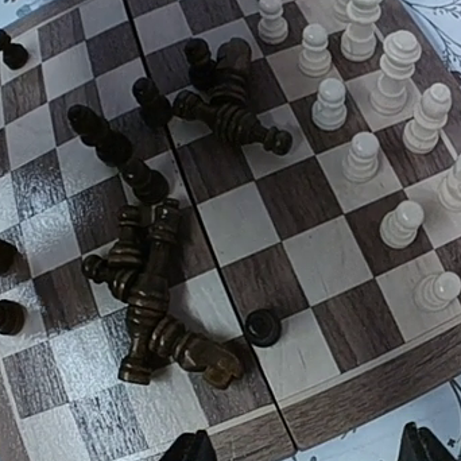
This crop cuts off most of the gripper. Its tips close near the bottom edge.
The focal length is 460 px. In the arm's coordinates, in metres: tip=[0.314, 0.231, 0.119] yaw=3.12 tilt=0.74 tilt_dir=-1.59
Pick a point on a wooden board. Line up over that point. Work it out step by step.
Wooden board: pixel (282, 236)
Where the gripper would land: (304, 409)
Error right in the image ≈ -0.008 m
Error up in the image ≈ 0.073 m
Image right, in the arm's axes = (cos(yaw), sin(yaw)) = (cos(3.12), sin(3.12)) = (-1.000, 0.022)
Image up, in the arm's axes = (-sin(yaw), cos(yaw)) = (-0.022, -1.000)
Move = error right * image right + error up * image up = -0.008 * (-1.000, 0.022) + 0.073 * (-0.022, -1.000) = (0.006, -0.073) m
Goal = tip + move = (0.314, 0.231) + (0.006, -0.073) = (0.320, 0.158) m
Length of the move = sqrt(0.006^2 + (-0.073)^2) = 0.073 m
Lined up already (within 0.02 m)? 0.073 >= 0.02, so no
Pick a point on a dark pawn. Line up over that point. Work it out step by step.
Dark pawn: pixel (15, 57)
Where the gripper would land: (304, 409)
Error right in the image ≈ -0.164 m
Error up in the image ≈ 0.180 m
Image right, in the arm's axes = (cos(yaw), sin(yaw)) = (cos(3.12), sin(3.12)) = (-1.000, 0.022)
Image up, in the arm's axes = (-sin(yaw), cos(yaw)) = (-0.022, -1.000)
Move = error right * image right + error up * image up = -0.164 * (-1.000, 0.022) + 0.180 * (-0.022, -1.000) = (0.160, -0.184) m
Goal = tip + move = (0.314, 0.231) + (0.160, -0.184) = (0.474, 0.047) m
Length of the move = sqrt(0.160^2 + (-0.184)^2) = 0.244 m
Lined up already (within 0.02 m)? 0.244 >= 0.02, so no
